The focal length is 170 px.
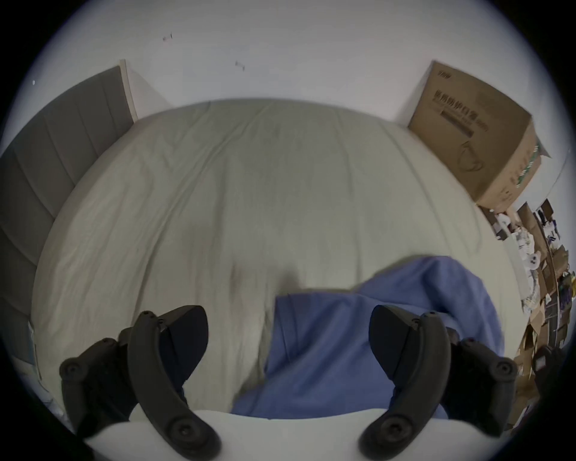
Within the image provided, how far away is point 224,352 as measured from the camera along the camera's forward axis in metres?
0.125

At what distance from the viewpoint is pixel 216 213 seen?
215mm

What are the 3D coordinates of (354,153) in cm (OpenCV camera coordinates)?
(15.5, -18.2, 35.4)

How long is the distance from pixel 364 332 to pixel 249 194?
228mm

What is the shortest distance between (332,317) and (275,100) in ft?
2.476

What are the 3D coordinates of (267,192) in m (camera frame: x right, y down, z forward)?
(-0.030, -0.057, 0.246)

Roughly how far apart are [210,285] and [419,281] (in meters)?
0.266

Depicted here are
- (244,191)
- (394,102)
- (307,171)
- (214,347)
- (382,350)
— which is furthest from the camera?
(394,102)

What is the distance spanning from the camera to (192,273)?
165 millimetres

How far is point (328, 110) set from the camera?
55.6cm

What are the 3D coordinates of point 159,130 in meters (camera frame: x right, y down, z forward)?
(-0.414, -0.326, 0.382)

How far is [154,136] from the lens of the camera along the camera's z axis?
357 millimetres

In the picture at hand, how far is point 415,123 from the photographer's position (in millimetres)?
641

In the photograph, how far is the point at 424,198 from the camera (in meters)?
0.300

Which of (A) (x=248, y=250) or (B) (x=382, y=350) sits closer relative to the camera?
(B) (x=382, y=350)

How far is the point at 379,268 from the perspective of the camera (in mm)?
193

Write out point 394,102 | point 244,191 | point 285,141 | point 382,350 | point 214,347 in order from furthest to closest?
point 394,102, point 285,141, point 244,191, point 214,347, point 382,350

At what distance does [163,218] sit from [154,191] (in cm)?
7.6

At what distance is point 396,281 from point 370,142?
0.409m

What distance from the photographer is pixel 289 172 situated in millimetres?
278

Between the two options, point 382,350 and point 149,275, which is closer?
point 382,350

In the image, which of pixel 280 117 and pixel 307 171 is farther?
pixel 280 117

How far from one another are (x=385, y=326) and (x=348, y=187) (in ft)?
0.798
